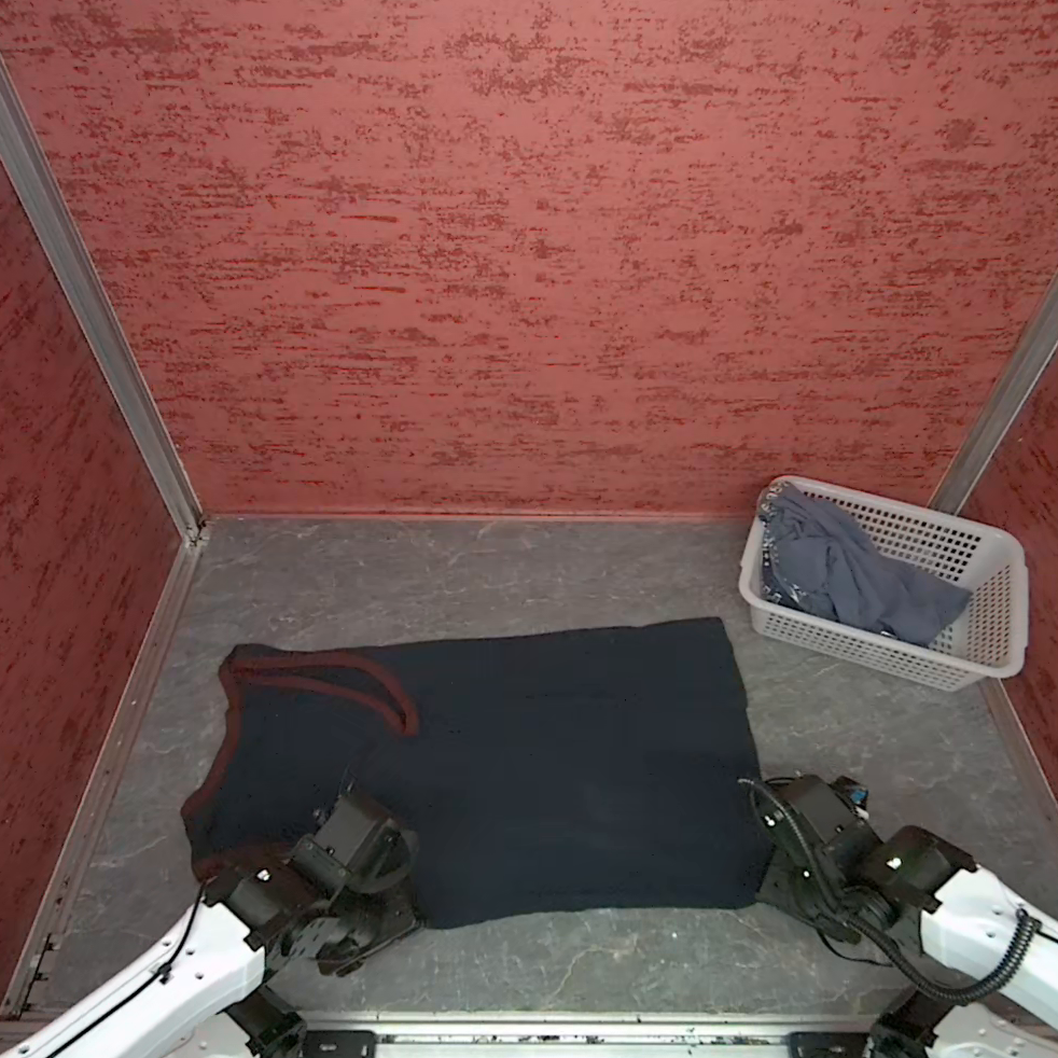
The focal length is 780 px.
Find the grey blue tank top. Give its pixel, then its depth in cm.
(811, 558), 103.8 cm
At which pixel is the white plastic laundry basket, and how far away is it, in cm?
(845, 578), 104.5 cm
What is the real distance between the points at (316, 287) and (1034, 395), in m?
0.96
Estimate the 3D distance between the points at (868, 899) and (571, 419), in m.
0.75
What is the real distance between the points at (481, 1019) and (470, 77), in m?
0.96
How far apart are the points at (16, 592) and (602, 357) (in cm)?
75.6
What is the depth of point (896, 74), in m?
0.80
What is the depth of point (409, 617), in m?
1.12
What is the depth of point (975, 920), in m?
0.54
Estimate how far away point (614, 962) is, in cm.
82.4
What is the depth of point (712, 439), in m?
1.15
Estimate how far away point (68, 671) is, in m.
0.96
